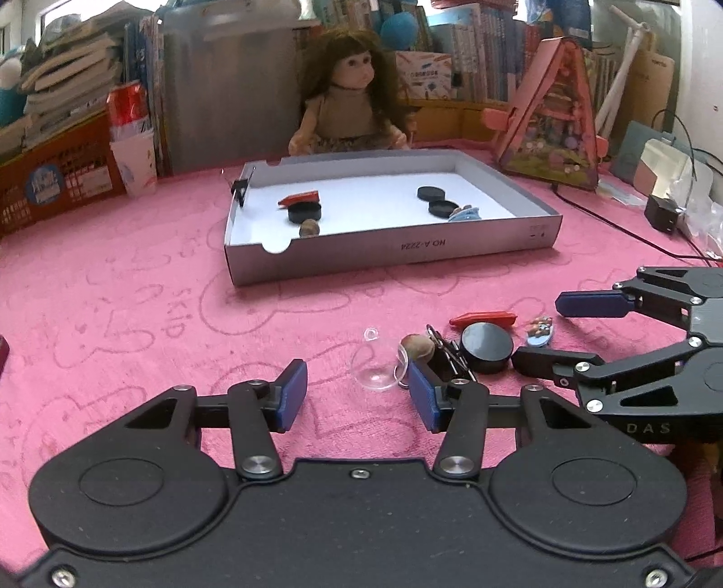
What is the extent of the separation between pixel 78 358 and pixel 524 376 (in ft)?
0.98

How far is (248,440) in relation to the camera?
6.8 centimetres

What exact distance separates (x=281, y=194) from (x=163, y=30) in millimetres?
395

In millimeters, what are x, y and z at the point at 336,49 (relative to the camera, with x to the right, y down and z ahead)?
(-33, -333, 392)

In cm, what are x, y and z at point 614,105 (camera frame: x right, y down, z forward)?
(60.2, -42.6, 53.9)

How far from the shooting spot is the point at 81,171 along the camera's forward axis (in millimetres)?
410

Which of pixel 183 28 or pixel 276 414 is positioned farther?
pixel 183 28

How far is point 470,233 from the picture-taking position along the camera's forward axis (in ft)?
0.86

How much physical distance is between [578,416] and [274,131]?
1.879ft

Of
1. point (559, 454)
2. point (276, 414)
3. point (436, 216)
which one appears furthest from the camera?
point (436, 216)

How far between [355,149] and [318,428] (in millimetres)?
450

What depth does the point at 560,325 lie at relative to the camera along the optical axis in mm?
211

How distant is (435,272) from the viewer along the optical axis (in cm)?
26.1

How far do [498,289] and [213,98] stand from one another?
0.52 meters

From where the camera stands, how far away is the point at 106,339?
0.635ft

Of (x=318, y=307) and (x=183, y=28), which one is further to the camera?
(x=183, y=28)

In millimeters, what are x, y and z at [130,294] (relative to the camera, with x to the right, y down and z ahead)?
(-192, 8, 235)

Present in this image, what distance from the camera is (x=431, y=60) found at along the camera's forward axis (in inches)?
20.58

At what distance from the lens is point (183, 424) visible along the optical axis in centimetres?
7.2

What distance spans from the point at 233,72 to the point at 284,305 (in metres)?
0.46

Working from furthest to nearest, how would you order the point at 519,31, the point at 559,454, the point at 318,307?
the point at 519,31 → the point at 318,307 → the point at 559,454

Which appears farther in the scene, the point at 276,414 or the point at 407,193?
the point at 407,193

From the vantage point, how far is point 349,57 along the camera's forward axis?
15.91 inches
